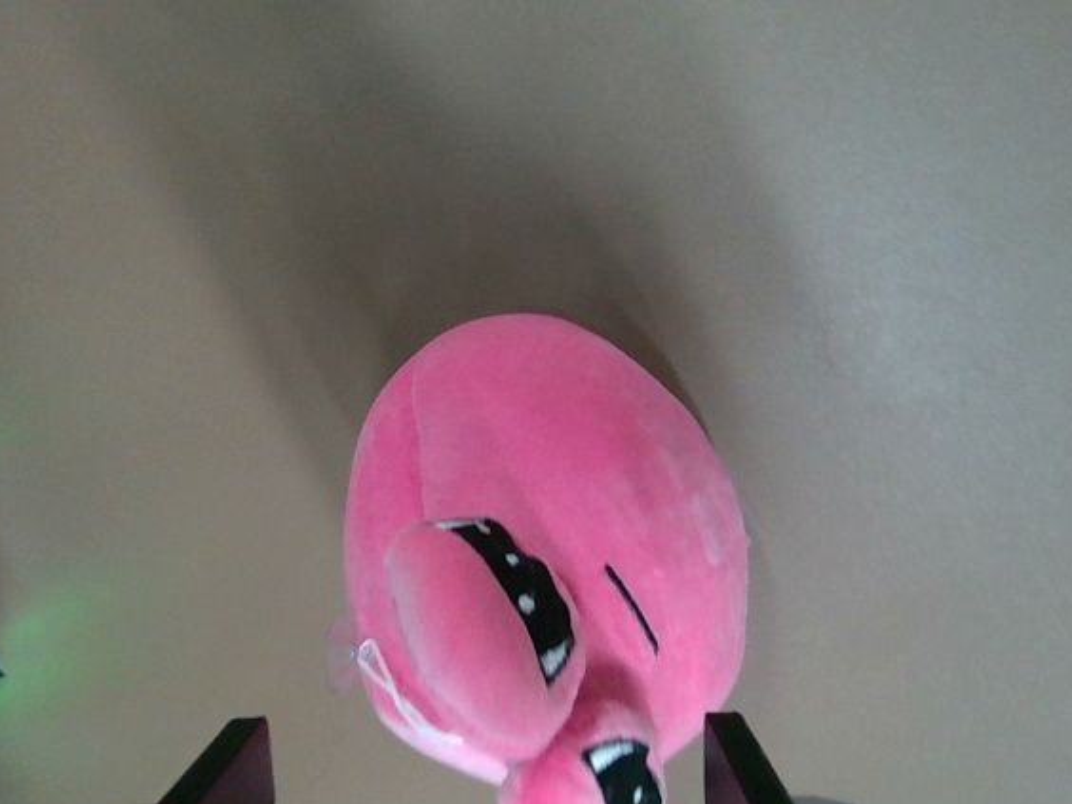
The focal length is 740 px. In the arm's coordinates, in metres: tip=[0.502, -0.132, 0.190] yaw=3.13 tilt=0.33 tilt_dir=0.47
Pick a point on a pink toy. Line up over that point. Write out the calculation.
Pink toy: at (546, 542)
Spot straight below the gripper: (490, 723)
Gap right in the picture ≈ -0.004 m
Gap up in the picture ≈ 0.019 m
Picture right, in the arm's axes = (cos(yaw), sin(yaw)) = (cos(3.13), sin(3.13)) = (-1.000, 0.012)
Picture up, in the arm's axes = (-sin(yaw), cos(yaw)) = (-0.012, -1.000)
Move = gap right * picture right + gap up * picture up = -0.004 * (-1.000, 0.012) + 0.019 * (-0.012, -1.000) = (0.004, -0.019) m
Goal = tip + move = (0.502, -0.132) + (0.004, -0.019) = (0.506, -0.151) m
Length of the move = sqrt(0.004^2 + (-0.019)^2) = 0.019 m
Lined up before moving (within 0.02 m)? 0.019 < 0.02, so yes
